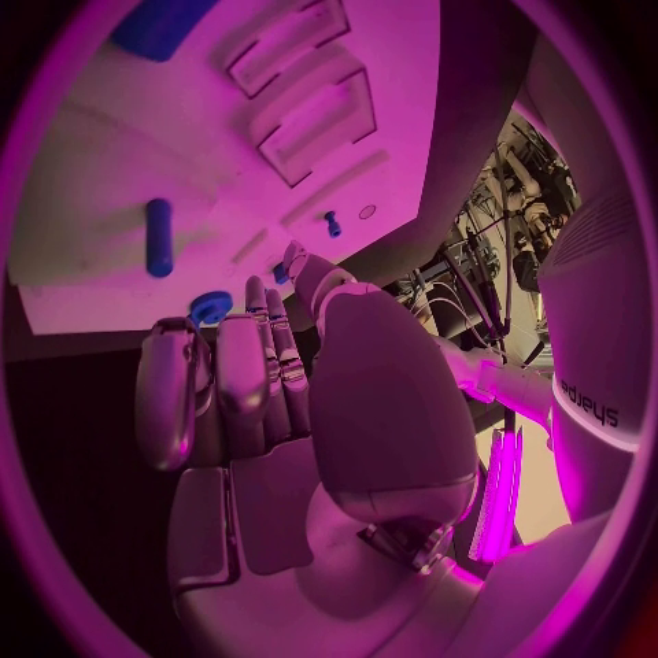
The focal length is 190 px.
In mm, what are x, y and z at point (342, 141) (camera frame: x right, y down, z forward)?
(11, -96, 96)

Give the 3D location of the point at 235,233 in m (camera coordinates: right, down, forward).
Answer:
(-0.082, -0.069, 0.150)

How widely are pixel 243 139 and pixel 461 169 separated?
0.274 metres

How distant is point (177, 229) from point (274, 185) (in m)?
0.082

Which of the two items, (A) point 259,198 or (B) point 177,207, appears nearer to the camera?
(B) point 177,207

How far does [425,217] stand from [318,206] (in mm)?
233

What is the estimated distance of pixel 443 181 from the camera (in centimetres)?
19.8

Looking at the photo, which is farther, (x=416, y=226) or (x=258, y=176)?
(x=416, y=226)

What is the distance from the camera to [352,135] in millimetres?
92

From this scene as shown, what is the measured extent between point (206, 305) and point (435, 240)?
0.526 m

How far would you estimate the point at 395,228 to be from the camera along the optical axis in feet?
0.911

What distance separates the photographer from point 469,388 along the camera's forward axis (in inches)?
14.91

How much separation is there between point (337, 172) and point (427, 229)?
0.294 meters

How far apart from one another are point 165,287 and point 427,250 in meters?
0.593

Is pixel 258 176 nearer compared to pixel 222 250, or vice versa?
pixel 258 176

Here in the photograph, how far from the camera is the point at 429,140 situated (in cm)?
12.7

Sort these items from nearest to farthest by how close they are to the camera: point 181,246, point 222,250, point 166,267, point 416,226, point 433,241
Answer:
1. point 166,267
2. point 181,246
3. point 222,250
4. point 416,226
5. point 433,241

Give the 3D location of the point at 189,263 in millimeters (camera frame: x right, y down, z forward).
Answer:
(-133, -50, 150)

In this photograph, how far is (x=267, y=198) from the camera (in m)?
0.134

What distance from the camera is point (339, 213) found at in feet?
0.600

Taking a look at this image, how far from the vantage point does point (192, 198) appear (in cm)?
9.7

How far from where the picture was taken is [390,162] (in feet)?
0.470

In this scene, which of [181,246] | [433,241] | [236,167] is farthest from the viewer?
[433,241]
